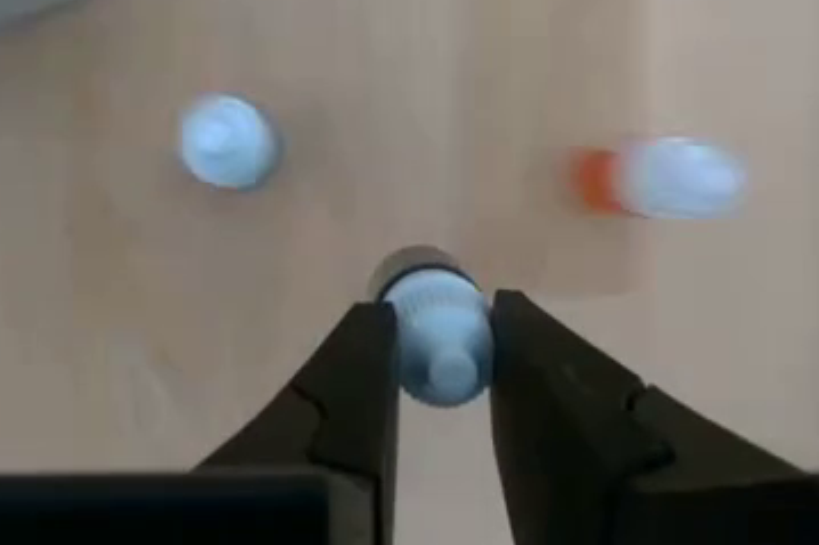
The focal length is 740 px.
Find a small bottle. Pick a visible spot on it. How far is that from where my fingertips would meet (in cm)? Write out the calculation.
Where the fingertips would meet: at (438, 321), depth ≈ 10.9 cm
Small bottle: at (671, 179), depth ≈ 15.0 cm
Forward = object depth − fingertip depth = 15.0 − 10.9 = 4.1 cm
Right of the fingertips ≈ 5.2 cm
Down from the fingertips ≈ -2.2 cm
Total distance = √(forward² + right² + down²) = √(4.1² + 5.2² + (-2.2)²) = 7.0 cm
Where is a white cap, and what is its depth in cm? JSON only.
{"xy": [224, 133], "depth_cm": 14.5}
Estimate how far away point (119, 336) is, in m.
0.171
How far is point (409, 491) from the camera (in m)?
0.177
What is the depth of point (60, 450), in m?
0.171
